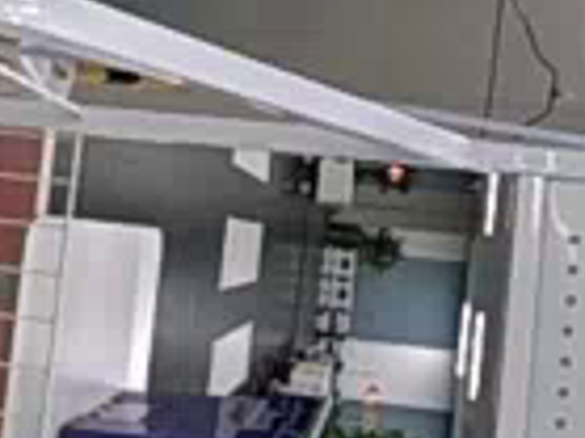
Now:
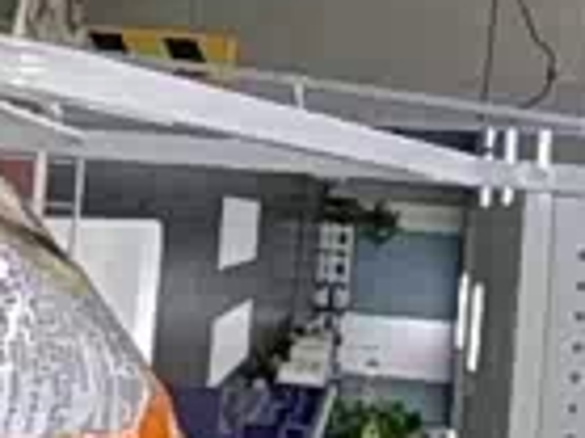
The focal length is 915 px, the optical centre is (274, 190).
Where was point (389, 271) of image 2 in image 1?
[391, 299]
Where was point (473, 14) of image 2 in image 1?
[477, 34]
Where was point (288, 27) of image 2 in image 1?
[293, 43]
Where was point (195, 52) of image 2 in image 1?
hidden
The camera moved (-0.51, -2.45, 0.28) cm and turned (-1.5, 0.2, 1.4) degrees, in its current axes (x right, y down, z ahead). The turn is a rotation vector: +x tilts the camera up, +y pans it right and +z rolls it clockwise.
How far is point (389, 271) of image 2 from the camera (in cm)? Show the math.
Match in image 1: (391, 299)
Lens distortion: small
Corrected for the turn = (391, 299) rotated by (1.5, -0.2, -1.4) degrees = (390, 272)
Disparity in x = 390 - 389 = 1 px, too small to triangulate
Depth ≈ 990.6 cm
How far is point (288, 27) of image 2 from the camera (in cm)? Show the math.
Match in image 1: (293, 43)
Lens distortion: small
Corrected for the turn = (293, 43) rotated by (1.5, -0.2, -1.4) degrees = (286, 18)
Disparity in y = 18 - 27 = -9 px, too small to triangulate
Depth ≈ 217.4 cm
